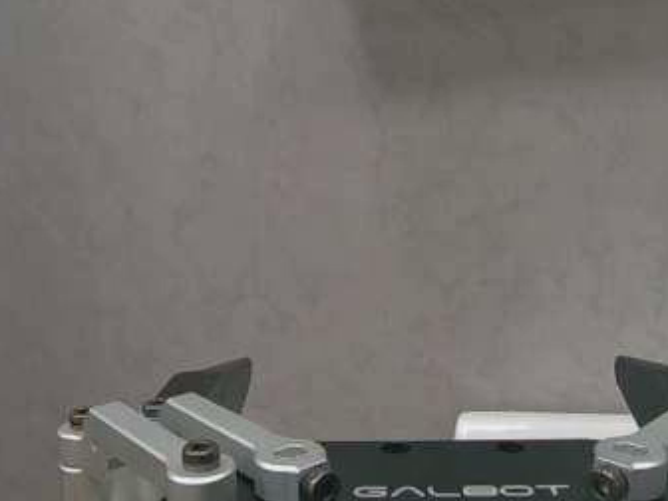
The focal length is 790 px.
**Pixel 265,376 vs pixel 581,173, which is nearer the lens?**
pixel 581,173

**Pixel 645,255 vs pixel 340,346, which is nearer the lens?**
pixel 645,255

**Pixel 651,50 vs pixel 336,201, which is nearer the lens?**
pixel 651,50

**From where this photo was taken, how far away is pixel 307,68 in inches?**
23.2 inches

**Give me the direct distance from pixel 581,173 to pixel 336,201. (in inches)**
7.2 inches

